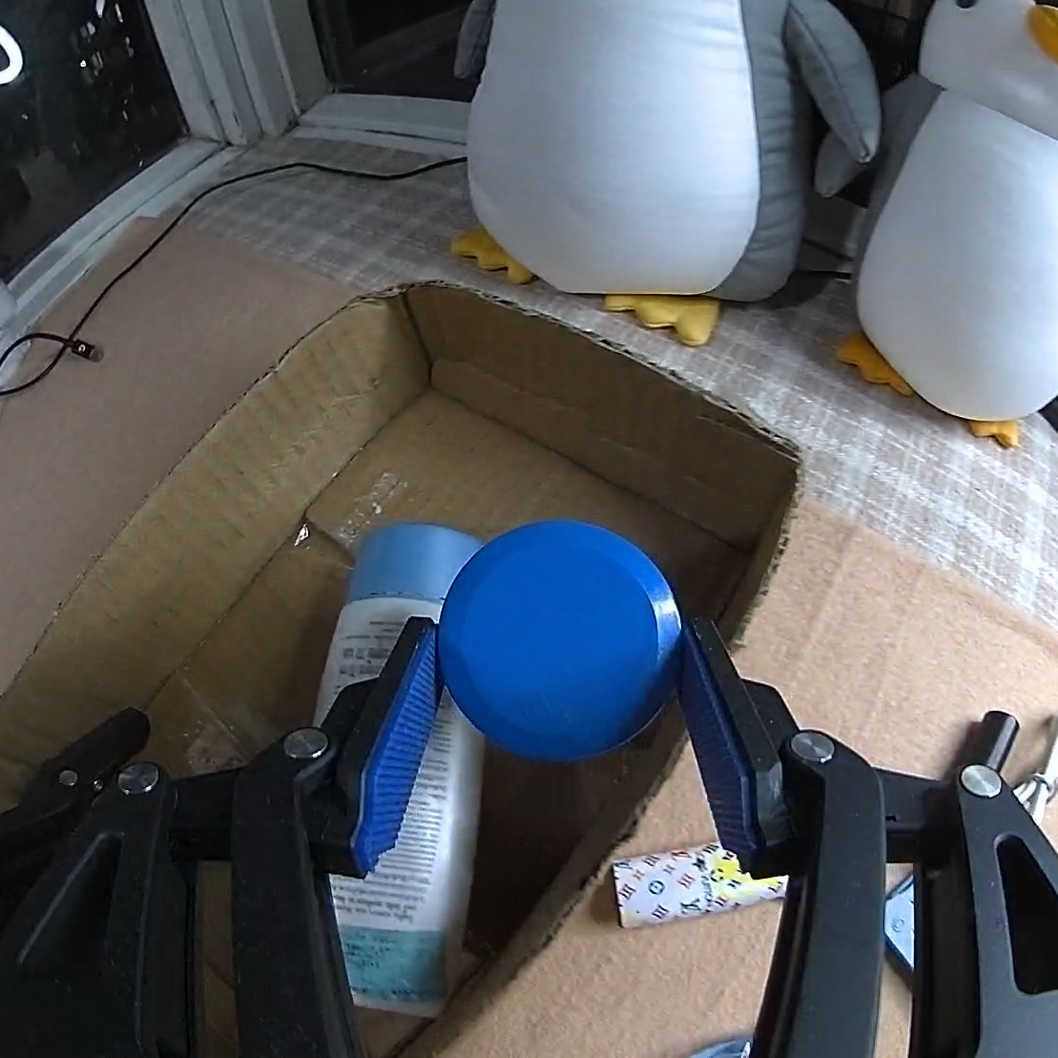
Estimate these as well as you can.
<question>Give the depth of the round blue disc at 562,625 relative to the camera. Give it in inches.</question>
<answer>4.3 inches.</answer>
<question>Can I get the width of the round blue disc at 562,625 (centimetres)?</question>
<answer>4.6 centimetres.</answer>
